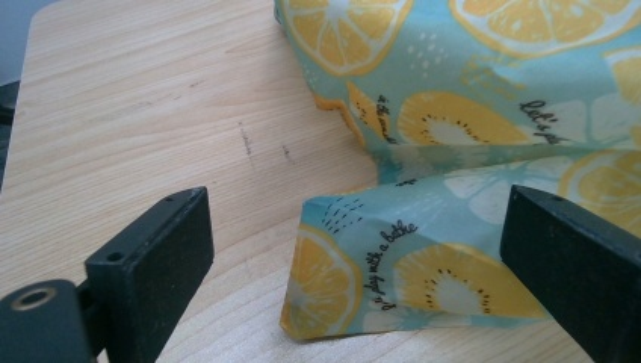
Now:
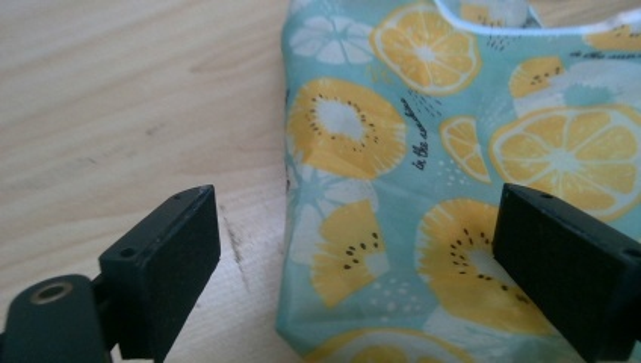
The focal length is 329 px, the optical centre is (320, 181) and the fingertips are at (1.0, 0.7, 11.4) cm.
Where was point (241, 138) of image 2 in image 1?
[257, 84]
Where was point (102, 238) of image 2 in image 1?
[150, 144]
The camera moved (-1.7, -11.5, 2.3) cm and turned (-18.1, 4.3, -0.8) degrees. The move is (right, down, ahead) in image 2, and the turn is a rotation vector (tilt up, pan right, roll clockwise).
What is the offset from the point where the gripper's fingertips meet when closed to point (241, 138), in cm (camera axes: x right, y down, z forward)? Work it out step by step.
Match in image 1: (257, 84)
Lens distortion: small
Corrected for the turn = (257, 84) rotated by (18.1, -4.3, 0.8) degrees = (220, -50)
Disparity in y = -50 - 138 = -188 px
Pixels from centre = -50 - 181 = -231 px
Depth = (focal length * move down - pixels from centre * move ahead) / disparity = (329 * (-11.5) - (-231) * 2.3) / (-188) = (-3783.5 - (-531.3)) / (-188) = -3252.2 / (-188) = 17.3 cm
Right of the camera = (x - centre x) * depth / focal length = (241 - 320) * 17.3 / 329 = -4.2 cm
Down from the camera = (y - centre y) * depth / focal length = (138 - 181) * 17.3 / 329 = -2.3 cm
From the fingertips = (right, down, depth) - fingertips = (-4.2, -2.3, 17.3) - (1.0, 0.7, 11.4) = (-5.2, -3.0, 5.9) cm
Would closing now pinch that exact spot? no
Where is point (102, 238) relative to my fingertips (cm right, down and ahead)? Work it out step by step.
Match in image 1: (150, 144)
Lens distortion: small
Corrected for the turn = (150, 144) rotated by (18.1, -4.3, 0.8) degrees = (100, 23)
Disparity in y = 23 - 238 = -215 px
Pixels from centre = 23 - 181 = -158 px
Depth = (focal length * move down - pixels from centre * move ahead) / disparity = (329 * (-11.5) - (-158) * 2.3) / (-215) = (-3783.5 - (-363.4)) / (-215) = -3420.1 / (-215) = 15.9 cm
Right of the camera ≈ -10.7 cm
Down from the camera ≈ 2.8 cm
From the fingertips = (right, down, depth) - fingertips = (-10.7, 2.8, 15.9) - (1.0, 0.7, 11.4) = (-11.7, 2.1, 4.5) cm
Would closing now pinch that exact spot? no
